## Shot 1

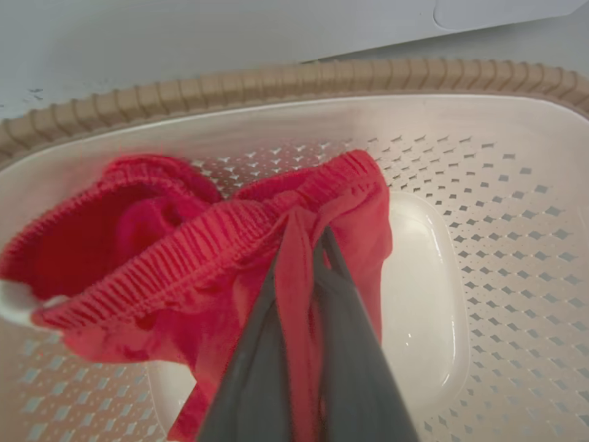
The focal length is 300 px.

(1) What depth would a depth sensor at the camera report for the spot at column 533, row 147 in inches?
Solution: 5.8
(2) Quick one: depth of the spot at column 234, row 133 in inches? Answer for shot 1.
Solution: 5.4
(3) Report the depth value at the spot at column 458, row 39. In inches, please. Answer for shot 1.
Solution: 10.2
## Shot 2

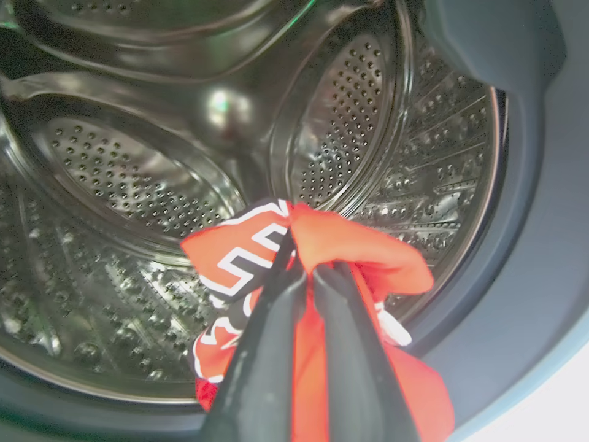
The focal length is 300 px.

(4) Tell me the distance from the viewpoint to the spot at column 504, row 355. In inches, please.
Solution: 7.6
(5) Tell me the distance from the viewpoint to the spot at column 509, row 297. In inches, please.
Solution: 7.7
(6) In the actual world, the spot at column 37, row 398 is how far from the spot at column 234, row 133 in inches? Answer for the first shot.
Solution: 5.9
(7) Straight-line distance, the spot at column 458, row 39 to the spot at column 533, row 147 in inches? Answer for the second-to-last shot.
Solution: 6.7
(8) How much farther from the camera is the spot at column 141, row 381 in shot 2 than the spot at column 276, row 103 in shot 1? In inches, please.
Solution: 4.7
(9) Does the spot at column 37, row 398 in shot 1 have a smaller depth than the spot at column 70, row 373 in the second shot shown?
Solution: yes
